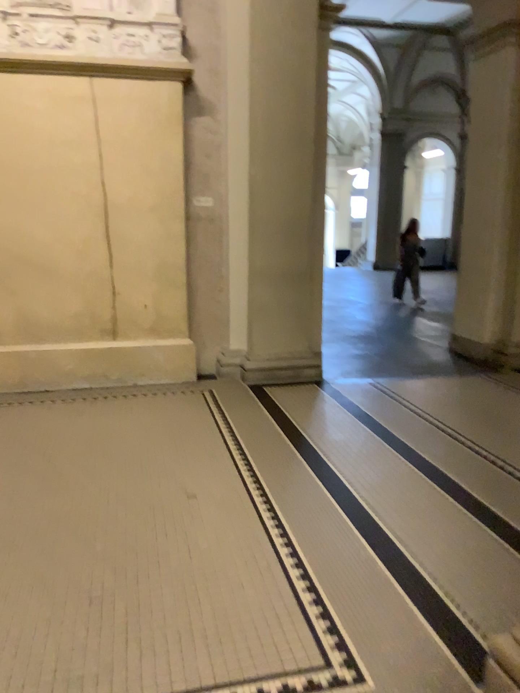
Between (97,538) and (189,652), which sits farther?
(97,538)

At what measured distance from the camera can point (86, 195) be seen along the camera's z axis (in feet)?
15.4

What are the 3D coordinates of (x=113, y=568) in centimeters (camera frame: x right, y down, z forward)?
(-61, 92, 235)

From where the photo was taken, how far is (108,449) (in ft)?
11.8

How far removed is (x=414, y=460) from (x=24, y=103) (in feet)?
12.9

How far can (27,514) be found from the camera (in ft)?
9.18

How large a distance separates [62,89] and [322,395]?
126 inches

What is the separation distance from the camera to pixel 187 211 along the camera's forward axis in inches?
193

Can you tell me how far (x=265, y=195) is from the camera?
491cm

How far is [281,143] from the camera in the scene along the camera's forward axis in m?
4.84

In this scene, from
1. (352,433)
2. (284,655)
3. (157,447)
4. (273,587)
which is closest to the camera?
(284,655)

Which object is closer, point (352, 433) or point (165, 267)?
point (352, 433)

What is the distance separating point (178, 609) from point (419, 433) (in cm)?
232

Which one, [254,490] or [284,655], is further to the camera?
[254,490]

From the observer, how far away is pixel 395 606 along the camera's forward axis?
7.00 ft

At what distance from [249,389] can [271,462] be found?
4.98ft

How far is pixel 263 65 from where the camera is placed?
4703 mm

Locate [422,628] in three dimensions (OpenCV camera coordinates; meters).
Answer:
(0.57, 1.00, 2.01)

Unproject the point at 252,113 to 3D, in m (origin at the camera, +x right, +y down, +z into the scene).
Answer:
(-0.08, -1.93, 4.77)

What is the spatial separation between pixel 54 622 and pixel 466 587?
1.55 m

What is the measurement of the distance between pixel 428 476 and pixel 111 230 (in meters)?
3.20

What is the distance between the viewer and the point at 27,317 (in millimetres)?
4777

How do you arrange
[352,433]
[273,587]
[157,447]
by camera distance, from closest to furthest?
[273,587]
[157,447]
[352,433]
